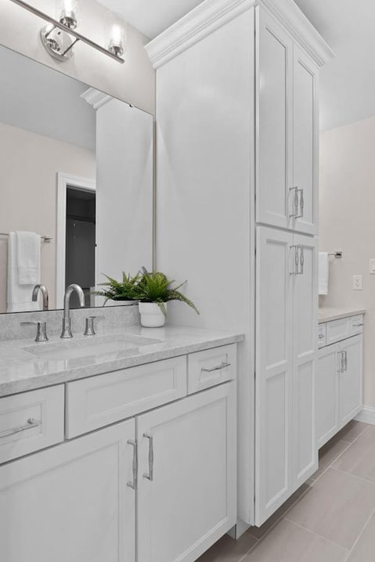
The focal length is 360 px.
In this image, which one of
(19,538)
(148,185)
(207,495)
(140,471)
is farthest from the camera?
(148,185)

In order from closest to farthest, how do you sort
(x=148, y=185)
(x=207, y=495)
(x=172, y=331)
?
(x=207, y=495), (x=172, y=331), (x=148, y=185)

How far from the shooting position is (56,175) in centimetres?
158

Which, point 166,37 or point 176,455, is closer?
point 176,455

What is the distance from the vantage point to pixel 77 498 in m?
0.97

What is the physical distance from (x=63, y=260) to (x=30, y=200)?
29 cm

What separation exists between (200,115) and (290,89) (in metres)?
0.45

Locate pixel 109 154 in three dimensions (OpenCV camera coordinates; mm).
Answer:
(-395, -636, 1801)

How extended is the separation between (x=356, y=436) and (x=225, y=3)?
2805 millimetres

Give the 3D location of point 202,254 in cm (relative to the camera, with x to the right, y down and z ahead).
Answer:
(7, -13, 173)

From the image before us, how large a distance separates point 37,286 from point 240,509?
4.18 feet

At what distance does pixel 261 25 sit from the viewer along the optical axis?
1.53 meters

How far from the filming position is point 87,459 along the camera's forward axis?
0.99 meters

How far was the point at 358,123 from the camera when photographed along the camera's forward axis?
3.01 metres

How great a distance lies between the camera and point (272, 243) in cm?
164

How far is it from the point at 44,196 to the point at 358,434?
267cm

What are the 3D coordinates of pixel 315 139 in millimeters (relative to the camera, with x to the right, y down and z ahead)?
(703, -779, 2011)

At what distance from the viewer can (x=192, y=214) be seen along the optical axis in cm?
178

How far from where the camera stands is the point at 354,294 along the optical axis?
3.06 meters

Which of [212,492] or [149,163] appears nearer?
[212,492]

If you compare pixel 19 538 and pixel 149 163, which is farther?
pixel 149 163

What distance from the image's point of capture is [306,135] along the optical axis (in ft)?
6.31

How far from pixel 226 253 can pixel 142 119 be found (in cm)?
92
